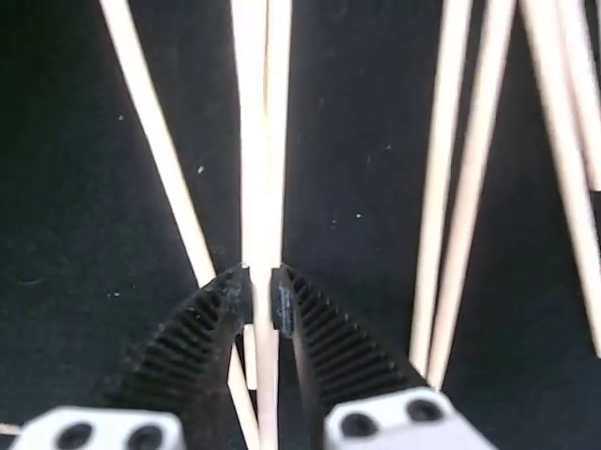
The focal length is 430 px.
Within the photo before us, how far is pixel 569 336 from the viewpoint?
0.500 ft

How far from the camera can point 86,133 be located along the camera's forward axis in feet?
0.37

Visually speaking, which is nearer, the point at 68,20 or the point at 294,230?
the point at 68,20

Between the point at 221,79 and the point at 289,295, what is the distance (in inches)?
2.36

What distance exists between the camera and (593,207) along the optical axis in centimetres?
13.4

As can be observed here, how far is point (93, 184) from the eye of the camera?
118mm

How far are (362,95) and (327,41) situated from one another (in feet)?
0.06

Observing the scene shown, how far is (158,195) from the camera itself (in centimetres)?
12.1

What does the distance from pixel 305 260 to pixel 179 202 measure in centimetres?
4.2

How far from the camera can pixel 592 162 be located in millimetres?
127

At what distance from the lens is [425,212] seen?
0.13 m

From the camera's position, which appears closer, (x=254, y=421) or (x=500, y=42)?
(x=500, y=42)

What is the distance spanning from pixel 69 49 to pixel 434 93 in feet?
0.31

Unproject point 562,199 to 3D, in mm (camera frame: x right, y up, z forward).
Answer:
(82, 6, 132)

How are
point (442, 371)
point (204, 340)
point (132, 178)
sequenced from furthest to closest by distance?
point (442, 371), point (132, 178), point (204, 340)

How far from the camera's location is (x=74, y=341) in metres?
0.14

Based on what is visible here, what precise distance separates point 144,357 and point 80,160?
2.28 inches

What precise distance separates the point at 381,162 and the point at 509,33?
4.6cm

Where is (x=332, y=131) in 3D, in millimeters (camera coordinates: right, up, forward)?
(10, 24, 118)

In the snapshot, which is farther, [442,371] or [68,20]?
[442,371]

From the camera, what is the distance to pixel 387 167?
0.12m

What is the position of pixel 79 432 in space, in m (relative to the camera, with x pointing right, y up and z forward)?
(-0.036, -0.036, 0.071)

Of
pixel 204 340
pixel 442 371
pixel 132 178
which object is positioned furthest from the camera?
pixel 442 371
